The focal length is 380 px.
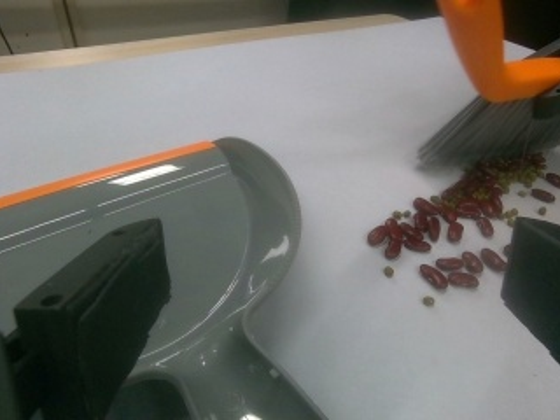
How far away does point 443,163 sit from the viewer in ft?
0.903

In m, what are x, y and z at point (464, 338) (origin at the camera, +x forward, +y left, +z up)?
(0.167, -0.083, -0.058)

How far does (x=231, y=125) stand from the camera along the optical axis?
0.289 m

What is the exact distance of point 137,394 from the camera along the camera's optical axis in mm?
129

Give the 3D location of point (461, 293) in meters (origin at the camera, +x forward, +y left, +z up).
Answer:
(0.185, -0.091, -0.042)

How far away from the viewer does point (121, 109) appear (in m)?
0.292

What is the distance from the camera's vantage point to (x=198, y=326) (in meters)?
0.160

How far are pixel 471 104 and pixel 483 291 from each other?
0.431 feet

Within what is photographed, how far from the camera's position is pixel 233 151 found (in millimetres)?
241

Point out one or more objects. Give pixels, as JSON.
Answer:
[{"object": "grey dustpan", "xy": [102, 228]}]

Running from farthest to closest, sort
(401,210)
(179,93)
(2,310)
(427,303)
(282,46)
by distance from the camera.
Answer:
(282,46) → (179,93) → (401,210) → (427,303) → (2,310)

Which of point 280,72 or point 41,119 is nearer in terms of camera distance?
point 41,119

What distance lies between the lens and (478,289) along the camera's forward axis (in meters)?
0.188

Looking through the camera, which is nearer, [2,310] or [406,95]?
[2,310]

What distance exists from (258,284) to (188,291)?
0.104ft

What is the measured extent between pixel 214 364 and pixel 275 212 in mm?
90

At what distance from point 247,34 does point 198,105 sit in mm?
263

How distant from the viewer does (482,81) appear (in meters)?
0.210
